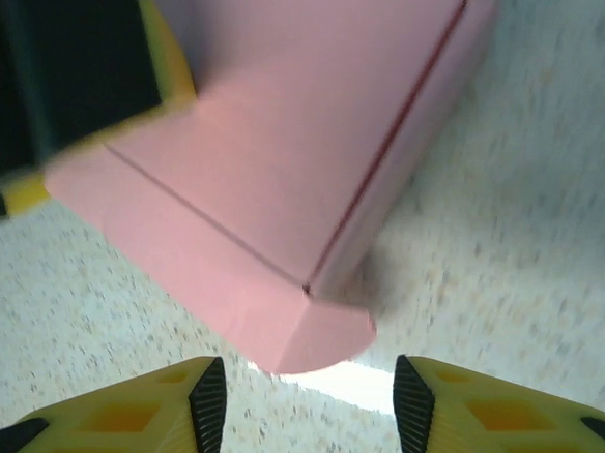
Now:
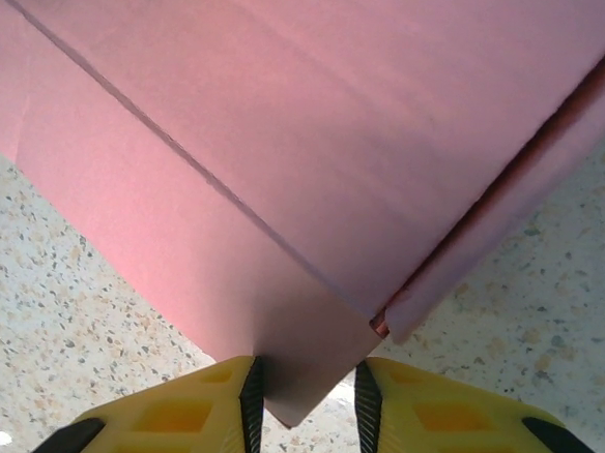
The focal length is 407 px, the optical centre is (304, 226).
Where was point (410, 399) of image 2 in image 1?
on the gripper
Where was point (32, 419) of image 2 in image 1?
hidden
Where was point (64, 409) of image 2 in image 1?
hidden
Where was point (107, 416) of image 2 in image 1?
on the gripper
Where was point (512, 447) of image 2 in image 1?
on the gripper
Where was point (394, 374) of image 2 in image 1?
on the gripper
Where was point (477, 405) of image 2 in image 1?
on the gripper
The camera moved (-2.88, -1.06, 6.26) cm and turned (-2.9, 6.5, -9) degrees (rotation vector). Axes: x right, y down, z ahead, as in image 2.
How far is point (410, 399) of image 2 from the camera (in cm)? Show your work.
In image 1: it moves with the camera, so can't triangulate
Depth by eye ≈ 6.9 cm
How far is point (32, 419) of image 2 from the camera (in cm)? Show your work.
In image 1: hidden, so can't triangulate
Depth by eye ≈ 16.6 cm
